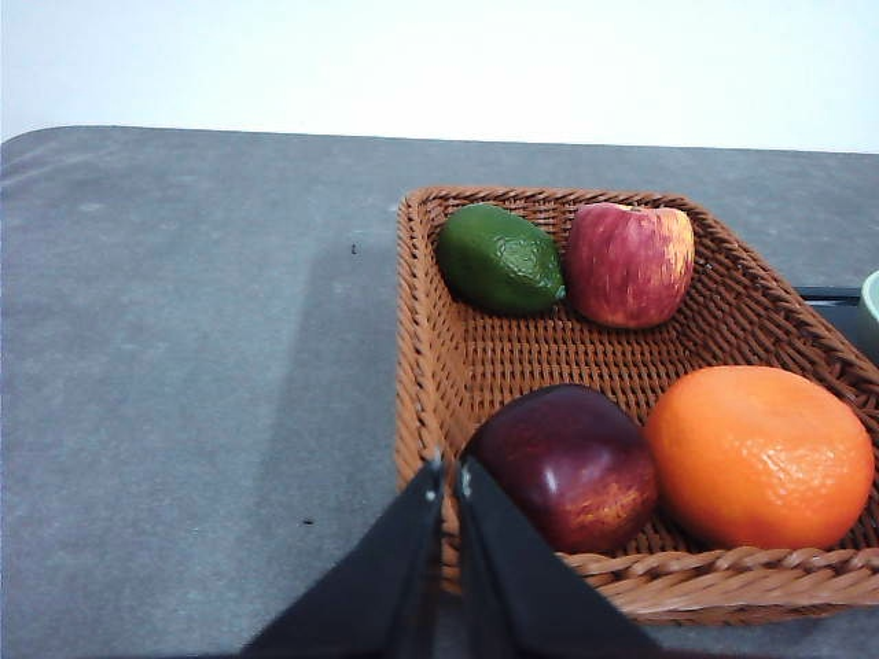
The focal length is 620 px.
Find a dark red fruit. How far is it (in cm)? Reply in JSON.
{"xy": [569, 464], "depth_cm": 19.8}
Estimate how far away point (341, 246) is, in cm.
46.2
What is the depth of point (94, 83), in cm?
62.9
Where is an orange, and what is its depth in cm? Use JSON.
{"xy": [760, 455], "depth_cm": 20.8}
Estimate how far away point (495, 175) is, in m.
0.62
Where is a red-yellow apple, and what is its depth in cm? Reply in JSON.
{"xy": [631, 261], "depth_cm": 33.0}
